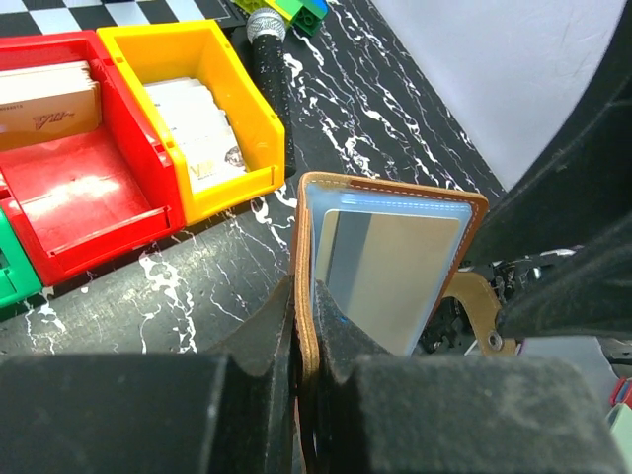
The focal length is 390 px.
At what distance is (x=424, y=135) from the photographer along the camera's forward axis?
62.3cm

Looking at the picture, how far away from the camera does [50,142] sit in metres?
0.351

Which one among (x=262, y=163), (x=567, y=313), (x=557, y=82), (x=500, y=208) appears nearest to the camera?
(x=567, y=313)

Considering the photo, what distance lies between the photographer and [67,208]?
339 mm

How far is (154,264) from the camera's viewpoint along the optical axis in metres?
0.362

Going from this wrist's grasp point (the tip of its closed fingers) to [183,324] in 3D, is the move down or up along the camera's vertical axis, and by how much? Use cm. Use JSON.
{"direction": "down", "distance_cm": 6.0}

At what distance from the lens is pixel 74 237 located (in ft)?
1.097

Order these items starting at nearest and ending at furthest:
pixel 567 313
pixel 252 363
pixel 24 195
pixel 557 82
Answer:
pixel 252 363, pixel 567 313, pixel 24 195, pixel 557 82

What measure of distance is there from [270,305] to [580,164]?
0.444 feet

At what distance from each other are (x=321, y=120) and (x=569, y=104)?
373 mm

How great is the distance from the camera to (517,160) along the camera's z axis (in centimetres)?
65.3

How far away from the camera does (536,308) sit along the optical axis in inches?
5.15

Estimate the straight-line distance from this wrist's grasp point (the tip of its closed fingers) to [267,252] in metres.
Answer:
0.275

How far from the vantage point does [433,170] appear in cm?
60.2

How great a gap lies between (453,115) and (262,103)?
43.3cm

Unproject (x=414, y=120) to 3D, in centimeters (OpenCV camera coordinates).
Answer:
(17.1, -19.3, 62.4)

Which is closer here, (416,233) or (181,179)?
(416,233)

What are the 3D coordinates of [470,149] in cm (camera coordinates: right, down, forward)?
(28.2, -15.8, 67.1)

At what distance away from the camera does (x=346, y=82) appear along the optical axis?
579 millimetres

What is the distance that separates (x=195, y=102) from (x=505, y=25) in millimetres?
487

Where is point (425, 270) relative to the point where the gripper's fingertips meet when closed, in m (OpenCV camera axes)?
(0.051, -0.005, 0.015)

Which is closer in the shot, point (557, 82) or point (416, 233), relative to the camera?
point (416, 233)

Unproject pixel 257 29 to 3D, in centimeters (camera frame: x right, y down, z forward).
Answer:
(-6.4, -26.2, 47.7)

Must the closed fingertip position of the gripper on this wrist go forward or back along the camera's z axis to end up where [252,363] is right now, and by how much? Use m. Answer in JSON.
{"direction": "back", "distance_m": 0.080}

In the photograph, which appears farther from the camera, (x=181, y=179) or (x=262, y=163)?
(x=262, y=163)

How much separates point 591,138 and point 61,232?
0.372 metres

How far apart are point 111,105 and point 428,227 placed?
31.4cm
